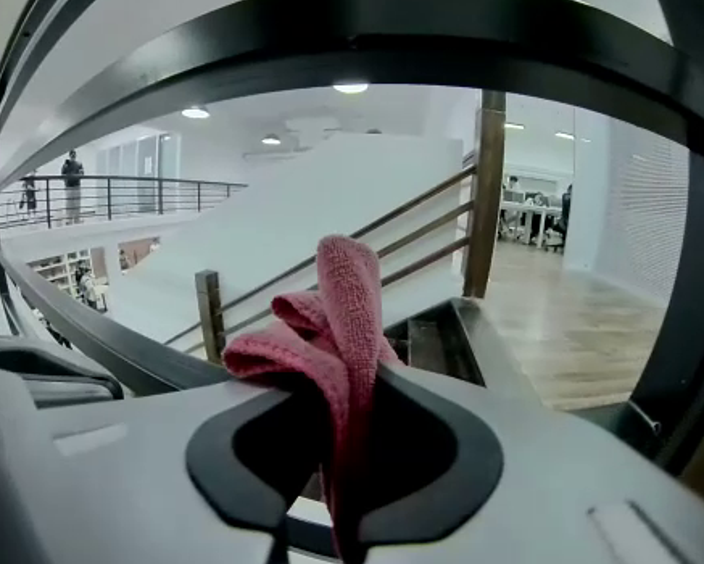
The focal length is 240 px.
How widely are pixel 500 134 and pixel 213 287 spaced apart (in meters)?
2.13

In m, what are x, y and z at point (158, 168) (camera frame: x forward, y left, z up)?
(4.752, 4.961, 2.730)

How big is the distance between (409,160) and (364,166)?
25.9cm

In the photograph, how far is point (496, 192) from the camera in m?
1.05

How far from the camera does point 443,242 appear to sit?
1.27m

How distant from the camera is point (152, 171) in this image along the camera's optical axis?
4777mm

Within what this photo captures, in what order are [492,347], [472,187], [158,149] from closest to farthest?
[492,347]
[472,187]
[158,149]

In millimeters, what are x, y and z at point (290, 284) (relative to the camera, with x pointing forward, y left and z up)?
(1568, 402, -20)

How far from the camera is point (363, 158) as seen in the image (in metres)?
1.26

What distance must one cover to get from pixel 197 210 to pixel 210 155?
5.065 ft

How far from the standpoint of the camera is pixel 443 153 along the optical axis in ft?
3.78

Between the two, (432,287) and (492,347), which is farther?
(432,287)

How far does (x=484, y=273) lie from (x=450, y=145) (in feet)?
2.36

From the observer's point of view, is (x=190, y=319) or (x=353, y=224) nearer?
(x=353, y=224)

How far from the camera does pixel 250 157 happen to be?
21.986ft

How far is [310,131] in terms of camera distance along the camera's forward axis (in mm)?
5137

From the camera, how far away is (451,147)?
3.715ft

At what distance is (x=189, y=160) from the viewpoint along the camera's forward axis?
15.974 ft

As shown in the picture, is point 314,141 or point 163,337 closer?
point 163,337

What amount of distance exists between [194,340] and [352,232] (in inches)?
70.29

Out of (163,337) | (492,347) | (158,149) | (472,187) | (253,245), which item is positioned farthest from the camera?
(158,149)

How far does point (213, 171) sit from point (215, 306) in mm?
5760

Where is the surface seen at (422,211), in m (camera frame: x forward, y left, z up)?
(1.253, -0.390, 0.379)
